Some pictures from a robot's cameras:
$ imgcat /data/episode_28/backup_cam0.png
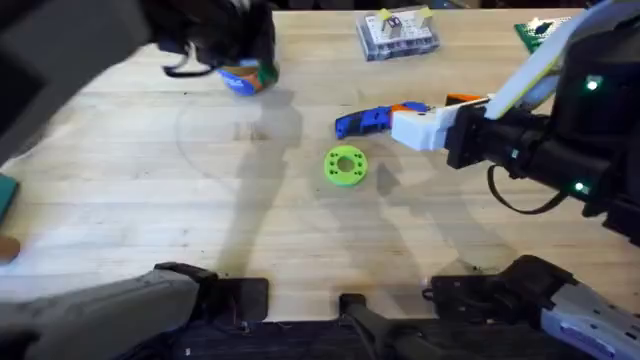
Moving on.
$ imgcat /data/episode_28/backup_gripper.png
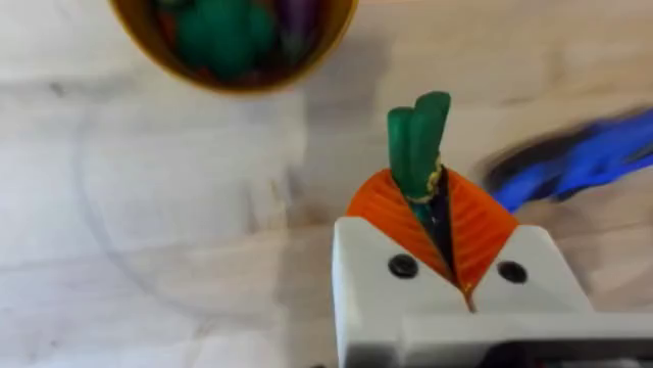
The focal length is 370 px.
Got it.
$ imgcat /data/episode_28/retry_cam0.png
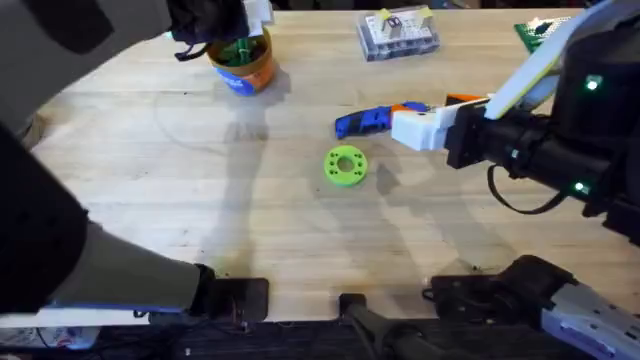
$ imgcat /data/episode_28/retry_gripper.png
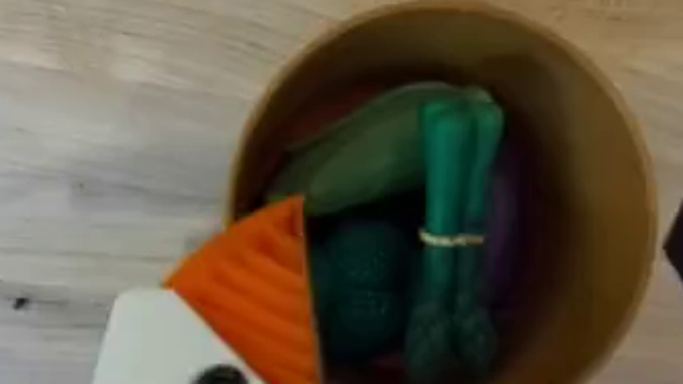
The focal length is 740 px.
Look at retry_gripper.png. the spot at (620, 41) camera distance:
37 cm
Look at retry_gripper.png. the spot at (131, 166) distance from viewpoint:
32 cm
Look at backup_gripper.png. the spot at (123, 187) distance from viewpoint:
34 cm
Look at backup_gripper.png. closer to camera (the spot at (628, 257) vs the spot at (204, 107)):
The spot at (204, 107)
